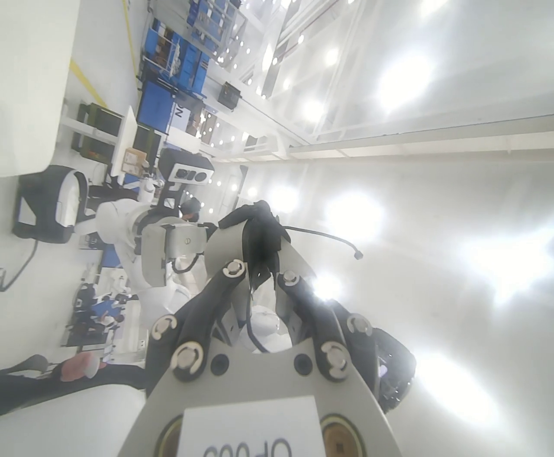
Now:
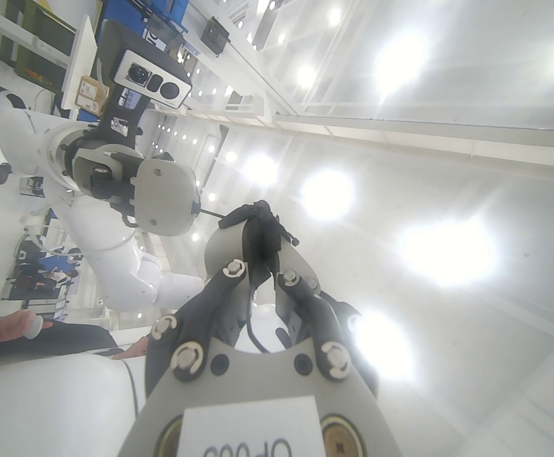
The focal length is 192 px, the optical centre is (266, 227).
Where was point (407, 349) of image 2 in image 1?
[491, 390]
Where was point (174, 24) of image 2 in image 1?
[195, 94]
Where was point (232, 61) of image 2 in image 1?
[245, 112]
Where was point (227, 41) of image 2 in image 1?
[240, 97]
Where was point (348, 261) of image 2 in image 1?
[389, 283]
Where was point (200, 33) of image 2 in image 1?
[217, 96]
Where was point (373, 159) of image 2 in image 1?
[395, 172]
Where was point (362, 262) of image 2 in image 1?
[407, 283]
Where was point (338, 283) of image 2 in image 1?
[382, 310]
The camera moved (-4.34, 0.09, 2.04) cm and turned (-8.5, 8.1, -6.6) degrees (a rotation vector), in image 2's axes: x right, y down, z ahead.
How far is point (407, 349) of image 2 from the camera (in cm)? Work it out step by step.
In image 1: (491, 390)
Lens distortion: small
Corrected for the turn = (491, 390) rotated by (8.5, -8.1, 6.6) degrees = (404, 348)
Parallax in x = 404 - 407 = -3 px, too small to triangulate
Depth by eye: about 409.6 cm
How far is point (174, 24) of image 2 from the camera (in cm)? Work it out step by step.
In image 1: (195, 94)
Lens distortion: small
Corrected for the turn = (195, 94) rotated by (8.5, -8.1, 6.6) degrees = (171, 24)
Parallax in x = 171 - 174 = -3 px, too small to triangulate
Depth by eye: about 422.4 cm
